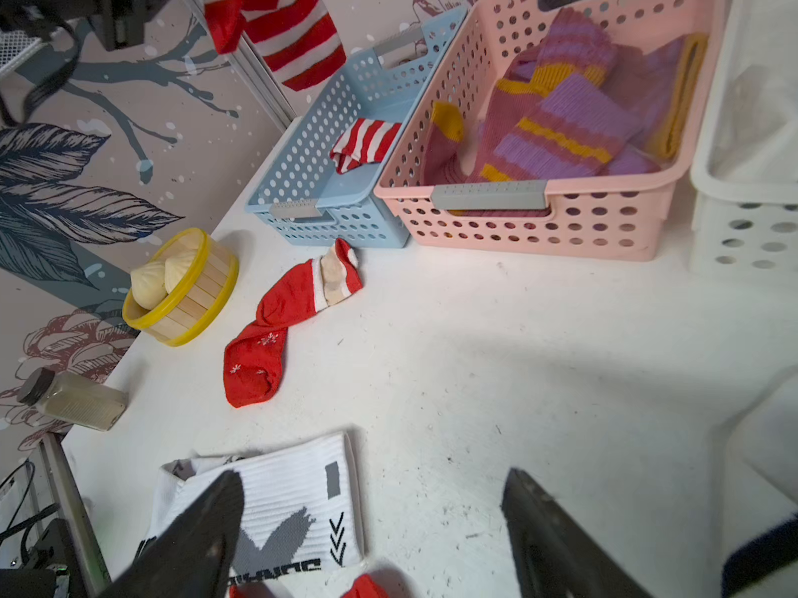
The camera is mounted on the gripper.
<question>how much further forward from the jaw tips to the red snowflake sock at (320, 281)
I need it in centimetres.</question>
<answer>About 29.0 centimetres</answer>
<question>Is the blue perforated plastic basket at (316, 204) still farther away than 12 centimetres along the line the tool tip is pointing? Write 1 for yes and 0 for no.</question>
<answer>1</answer>
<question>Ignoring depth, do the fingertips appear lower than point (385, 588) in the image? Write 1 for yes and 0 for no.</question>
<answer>0</answer>
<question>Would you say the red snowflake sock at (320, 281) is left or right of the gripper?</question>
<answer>Left</answer>
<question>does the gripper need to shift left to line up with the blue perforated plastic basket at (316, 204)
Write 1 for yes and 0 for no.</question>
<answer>1</answer>
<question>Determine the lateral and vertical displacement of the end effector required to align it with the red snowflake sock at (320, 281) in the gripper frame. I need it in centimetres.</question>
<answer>6.0 centimetres to the left; 7.1 centimetres down</answer>
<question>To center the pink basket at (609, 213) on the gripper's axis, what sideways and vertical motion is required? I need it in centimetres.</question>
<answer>14.8 centimetres to the right; 3.7 centimetres up</answer>
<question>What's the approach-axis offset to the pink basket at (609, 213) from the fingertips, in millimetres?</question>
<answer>About 148 millimetres</answer>
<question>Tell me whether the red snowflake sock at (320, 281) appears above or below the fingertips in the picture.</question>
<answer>Above</answer>
